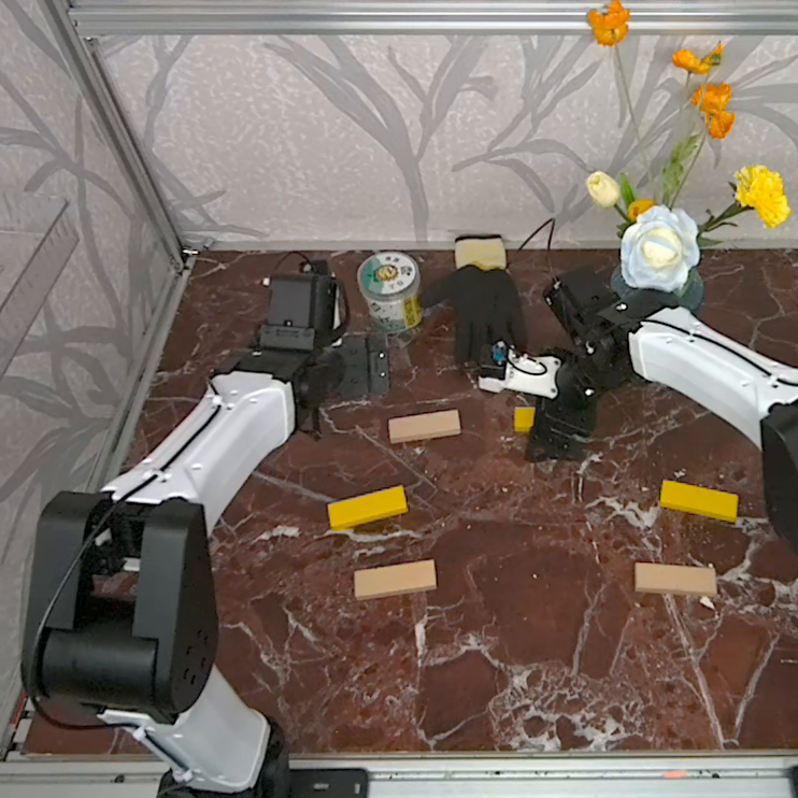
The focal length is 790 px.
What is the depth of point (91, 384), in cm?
105.3
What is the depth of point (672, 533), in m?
0.938
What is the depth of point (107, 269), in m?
1.091
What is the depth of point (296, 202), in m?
1.210
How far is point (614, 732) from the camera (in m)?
0.801
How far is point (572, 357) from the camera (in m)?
0.877
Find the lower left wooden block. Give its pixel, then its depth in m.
(413, 575), 0.895 m
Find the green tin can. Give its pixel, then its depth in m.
(389, 281), 1.084 m
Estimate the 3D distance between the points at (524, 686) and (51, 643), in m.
0.500
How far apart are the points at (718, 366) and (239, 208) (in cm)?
83.4
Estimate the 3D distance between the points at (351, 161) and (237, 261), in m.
0.250
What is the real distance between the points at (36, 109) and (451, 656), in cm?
79.0
